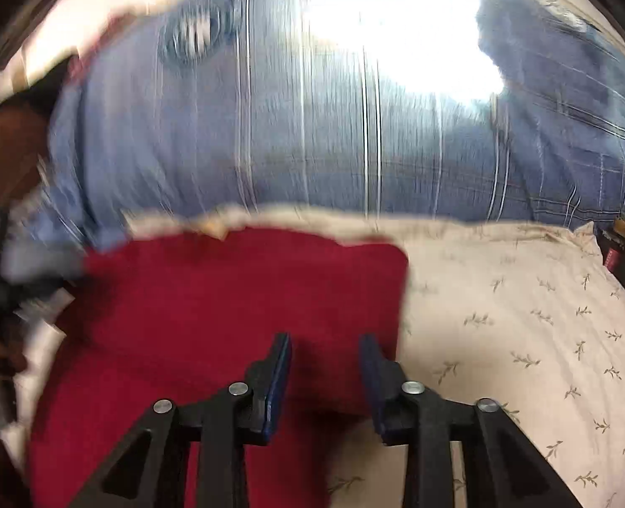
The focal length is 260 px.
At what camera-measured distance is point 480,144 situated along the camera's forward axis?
213 mm

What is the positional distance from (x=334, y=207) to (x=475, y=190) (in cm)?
16.0

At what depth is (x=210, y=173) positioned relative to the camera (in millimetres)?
288

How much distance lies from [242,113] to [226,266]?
17.2cm

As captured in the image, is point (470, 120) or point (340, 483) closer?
point (340, 483)

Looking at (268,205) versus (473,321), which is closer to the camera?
(473,321)

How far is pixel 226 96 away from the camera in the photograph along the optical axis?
0.252 meters

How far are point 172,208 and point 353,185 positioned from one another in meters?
0.249

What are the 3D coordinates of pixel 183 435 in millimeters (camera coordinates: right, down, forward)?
(-42, 56, 59)

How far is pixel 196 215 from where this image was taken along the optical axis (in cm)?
32.2

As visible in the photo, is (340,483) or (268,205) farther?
(268,205)

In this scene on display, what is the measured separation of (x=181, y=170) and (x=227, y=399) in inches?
12.18

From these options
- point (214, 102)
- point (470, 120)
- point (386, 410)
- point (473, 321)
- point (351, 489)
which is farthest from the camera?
point (214, 102)

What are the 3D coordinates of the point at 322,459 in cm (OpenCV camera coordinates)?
(0.4, 10.7, 10.4)

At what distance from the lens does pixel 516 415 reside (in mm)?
98

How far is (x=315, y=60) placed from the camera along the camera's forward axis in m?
0.222

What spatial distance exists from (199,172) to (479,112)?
32.7cm

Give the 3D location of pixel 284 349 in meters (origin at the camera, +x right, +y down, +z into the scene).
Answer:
(-0.012, 0.039, 0.102)

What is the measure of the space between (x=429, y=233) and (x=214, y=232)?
23.5 cm

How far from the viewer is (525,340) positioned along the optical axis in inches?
5.32

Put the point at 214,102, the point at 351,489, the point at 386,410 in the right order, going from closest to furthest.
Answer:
the point at 386,410
the point at 351,489
the point at 214,102

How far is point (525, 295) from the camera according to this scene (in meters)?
0.165

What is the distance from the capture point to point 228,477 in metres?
0.040
